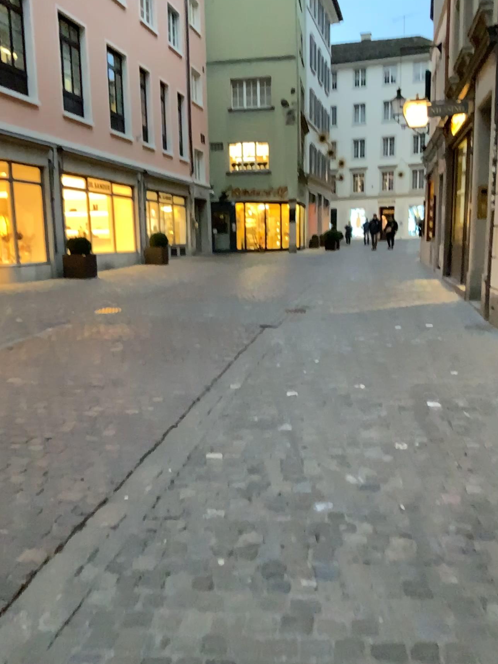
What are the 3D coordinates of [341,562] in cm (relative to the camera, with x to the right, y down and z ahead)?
(34, 85, 227)

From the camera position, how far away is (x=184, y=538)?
8.22 ft

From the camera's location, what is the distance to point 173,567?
229 cm

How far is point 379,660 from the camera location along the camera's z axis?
5.72 feet

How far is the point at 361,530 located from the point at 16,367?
323 cm

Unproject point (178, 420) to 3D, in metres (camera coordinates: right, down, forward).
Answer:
(-0.45, 0.56, 3.96)

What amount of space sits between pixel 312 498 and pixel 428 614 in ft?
3.02

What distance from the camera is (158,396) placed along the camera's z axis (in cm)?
436

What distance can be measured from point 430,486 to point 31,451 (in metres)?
2.13

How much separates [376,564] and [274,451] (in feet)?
3.99

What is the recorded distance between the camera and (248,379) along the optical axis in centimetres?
470

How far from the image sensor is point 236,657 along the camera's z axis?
5.86ft

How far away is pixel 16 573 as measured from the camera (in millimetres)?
2292

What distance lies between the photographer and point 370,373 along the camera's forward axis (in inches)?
185

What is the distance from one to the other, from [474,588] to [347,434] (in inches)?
62.0

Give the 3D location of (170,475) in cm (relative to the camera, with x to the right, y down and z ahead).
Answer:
(-40, 73, 314)

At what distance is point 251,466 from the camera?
3.21 meters

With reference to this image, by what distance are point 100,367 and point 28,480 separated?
5.97ft
